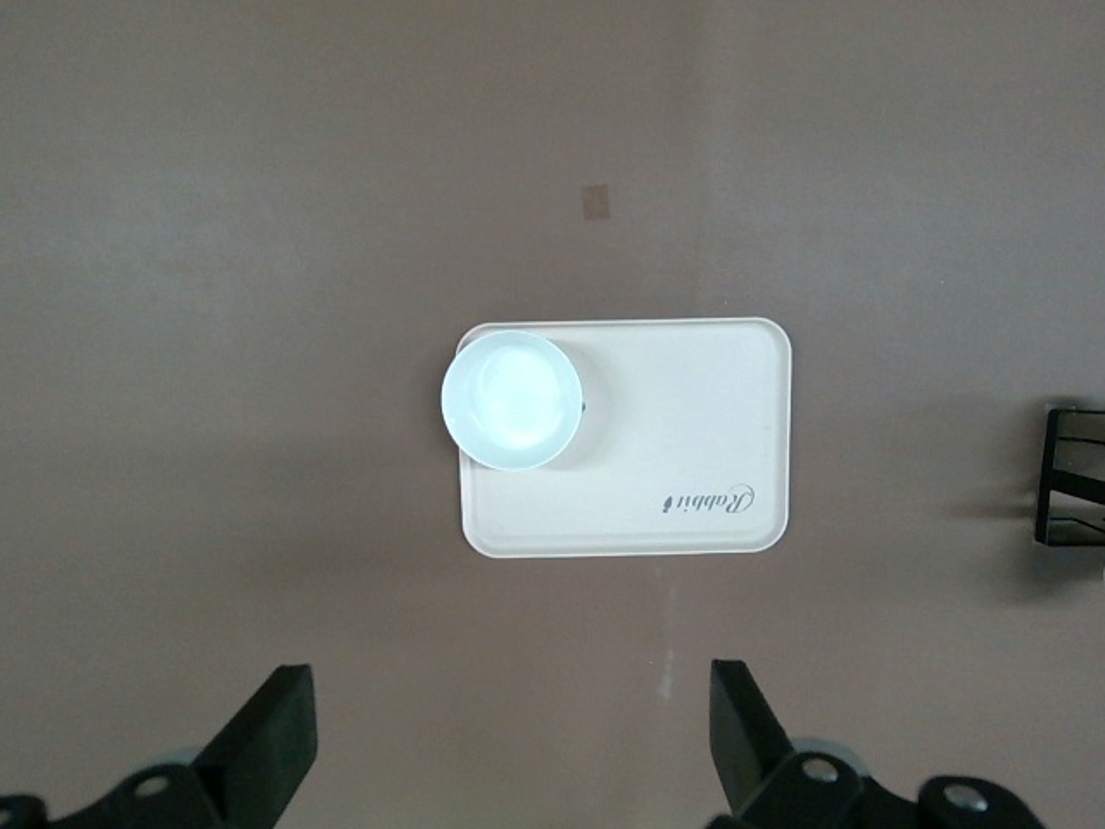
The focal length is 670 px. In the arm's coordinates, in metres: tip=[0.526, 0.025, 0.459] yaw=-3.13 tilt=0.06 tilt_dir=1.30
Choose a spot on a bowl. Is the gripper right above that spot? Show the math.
Bowl: pixel (511, 392)
Going straight down, the gripper lands at: (554, 421)
Gap right in the image ≈ -0.038 m
Gap up in the image ≈ 0.025 m
Image right, in the arm's axes = (cos(yaw), sin(yaw)) = (cos(-3.13), sin(-3.13)) = (-1.000, -0.012)
Image up, in the arm's axes = (-sin(yaw), cos(yaw)) = (0.012, -1.000)
Move = gap right · image right + gap up · image up = -0.038 · (-1.000, -0.012) + 0.025 · (0.012, -1.000) = (0.038, -0.025) m
Target = tip + move = (0.526, 0.025) + (0.038, -0.025) = (0.564, 0.000) m
Length of the move = √(0.038² + (-0.025)²) = 0.045 m
Lined up (within 0.02 m)? 0.045 ≥ 0.02, so no
